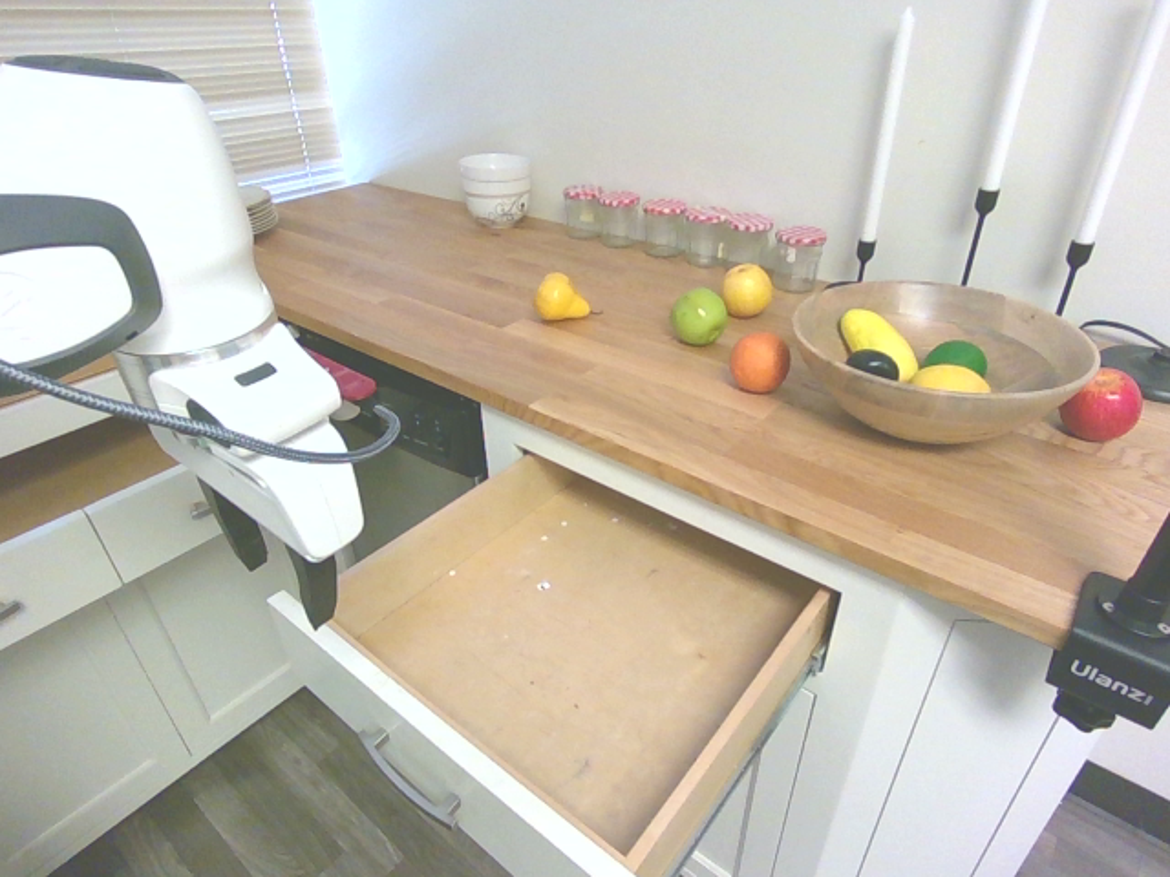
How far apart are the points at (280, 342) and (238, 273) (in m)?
0.047
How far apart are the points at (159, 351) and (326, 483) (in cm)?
10.8
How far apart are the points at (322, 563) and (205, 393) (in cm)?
14.6
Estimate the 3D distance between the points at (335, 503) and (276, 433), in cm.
5.5
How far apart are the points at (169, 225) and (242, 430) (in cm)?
10.4
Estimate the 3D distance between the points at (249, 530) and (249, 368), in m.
0.190
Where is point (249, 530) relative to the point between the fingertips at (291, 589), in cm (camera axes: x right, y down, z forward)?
-3.2, -4.4, 0.1
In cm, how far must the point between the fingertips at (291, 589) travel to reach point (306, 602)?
5.6
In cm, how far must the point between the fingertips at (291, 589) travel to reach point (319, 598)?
5.9
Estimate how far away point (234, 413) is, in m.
0.371
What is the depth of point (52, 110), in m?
0.306
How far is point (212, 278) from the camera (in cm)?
36.8
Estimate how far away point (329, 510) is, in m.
0.408
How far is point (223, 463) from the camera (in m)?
0.438
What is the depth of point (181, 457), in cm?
49.0
